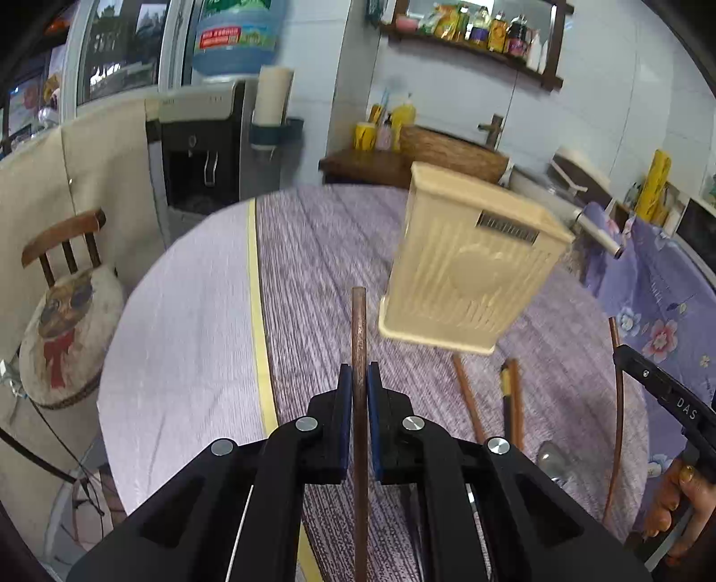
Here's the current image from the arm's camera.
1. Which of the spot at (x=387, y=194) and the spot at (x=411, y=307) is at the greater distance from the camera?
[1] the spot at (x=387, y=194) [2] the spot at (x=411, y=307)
[1] the spot at (x=387, y=194)
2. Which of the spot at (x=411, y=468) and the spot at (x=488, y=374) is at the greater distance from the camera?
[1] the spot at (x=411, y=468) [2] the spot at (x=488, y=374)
[2] the spot at (x=488, y=374)
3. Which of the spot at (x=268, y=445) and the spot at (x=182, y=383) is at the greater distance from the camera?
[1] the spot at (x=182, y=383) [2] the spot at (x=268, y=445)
[1] the spot at (x=182, y=383)
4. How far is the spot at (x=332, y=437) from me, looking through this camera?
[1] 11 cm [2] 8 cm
[2] 8 cm
